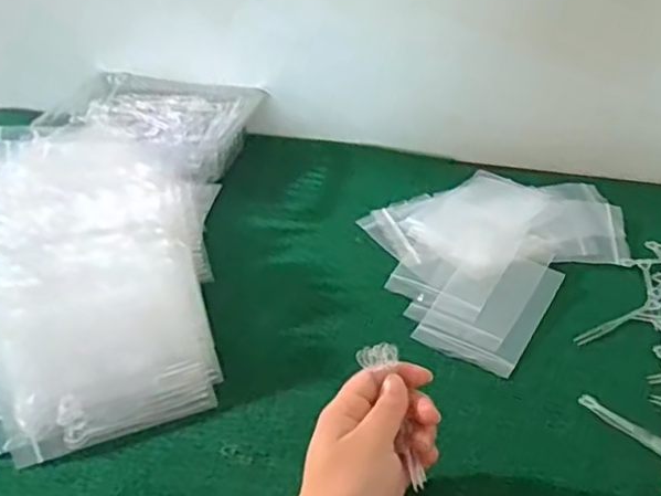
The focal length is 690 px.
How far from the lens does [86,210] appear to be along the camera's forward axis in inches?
22.20

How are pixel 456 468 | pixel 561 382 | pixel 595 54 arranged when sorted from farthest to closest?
pixel 595 54 → pixel 561 382 → pixel 456 468

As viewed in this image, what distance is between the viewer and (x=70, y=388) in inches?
19.36

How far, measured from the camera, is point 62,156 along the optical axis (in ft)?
1.98

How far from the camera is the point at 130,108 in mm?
741

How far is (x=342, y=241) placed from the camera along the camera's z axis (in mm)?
630

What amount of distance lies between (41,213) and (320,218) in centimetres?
21.9

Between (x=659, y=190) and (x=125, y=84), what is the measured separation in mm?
545

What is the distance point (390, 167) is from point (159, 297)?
0.28m

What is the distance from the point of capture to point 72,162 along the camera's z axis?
1.959 ft

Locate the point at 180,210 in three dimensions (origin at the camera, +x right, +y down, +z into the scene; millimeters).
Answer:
(-109, -27, 572)

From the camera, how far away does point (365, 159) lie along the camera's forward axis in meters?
0.72

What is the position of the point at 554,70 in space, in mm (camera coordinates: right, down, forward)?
(293, -235, 893)

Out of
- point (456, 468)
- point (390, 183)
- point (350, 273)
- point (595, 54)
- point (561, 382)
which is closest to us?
point (456, 468)

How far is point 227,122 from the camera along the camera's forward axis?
714mm

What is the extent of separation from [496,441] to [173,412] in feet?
0.71

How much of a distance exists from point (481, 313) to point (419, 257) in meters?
0.08

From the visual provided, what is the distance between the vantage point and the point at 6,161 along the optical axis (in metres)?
0.62

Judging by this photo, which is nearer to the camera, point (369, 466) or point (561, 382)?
point (369, 466)

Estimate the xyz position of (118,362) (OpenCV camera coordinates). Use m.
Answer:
(-0.136, 0.078, 0.498)

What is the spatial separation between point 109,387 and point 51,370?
36 millimetres
